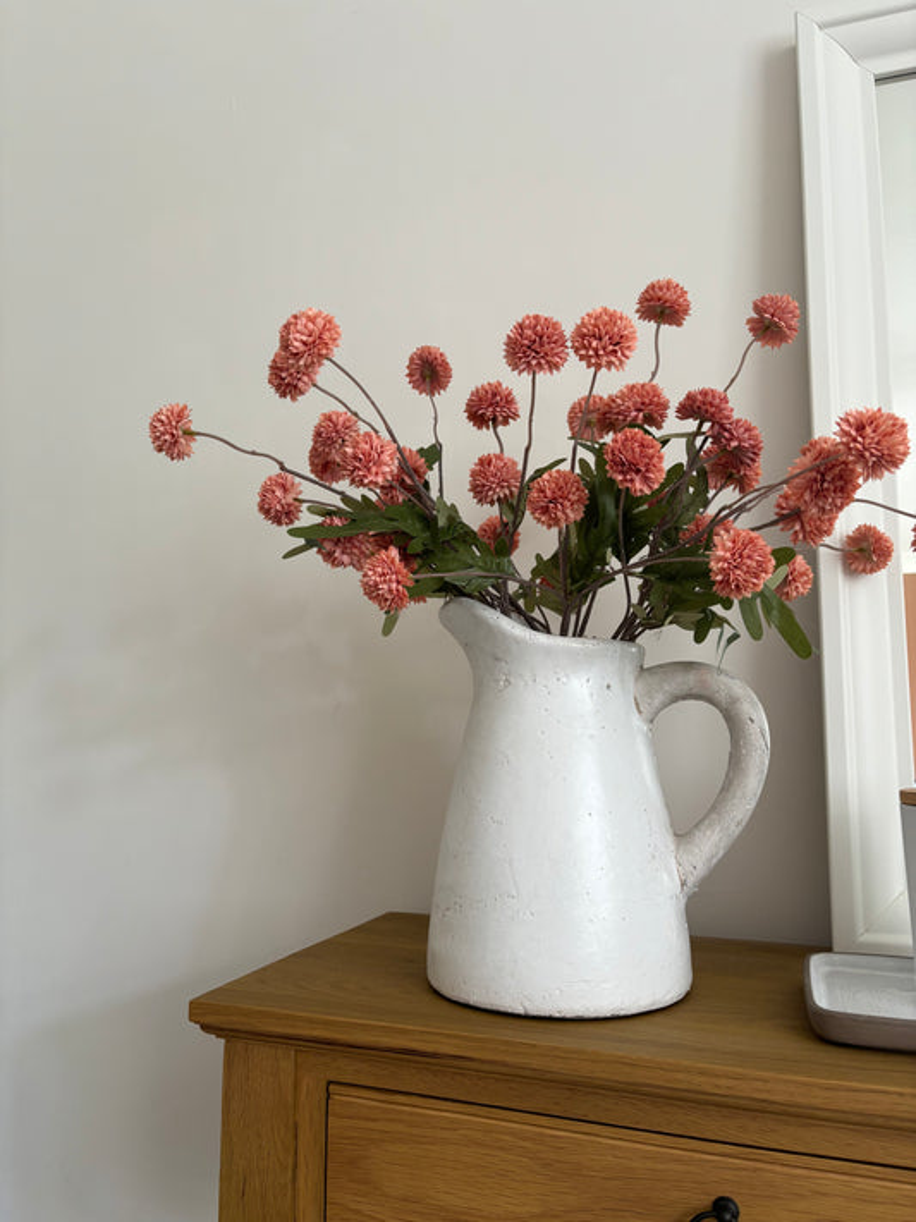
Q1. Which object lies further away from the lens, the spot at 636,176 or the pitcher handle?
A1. the spot at 636,176

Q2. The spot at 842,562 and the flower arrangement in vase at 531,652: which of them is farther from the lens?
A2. the spot at 842,562

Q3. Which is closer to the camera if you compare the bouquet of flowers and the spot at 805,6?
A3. the bouquet of flowers

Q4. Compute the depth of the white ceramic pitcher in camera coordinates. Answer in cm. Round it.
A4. 99 cm

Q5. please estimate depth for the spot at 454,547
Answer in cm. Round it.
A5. 104 cm

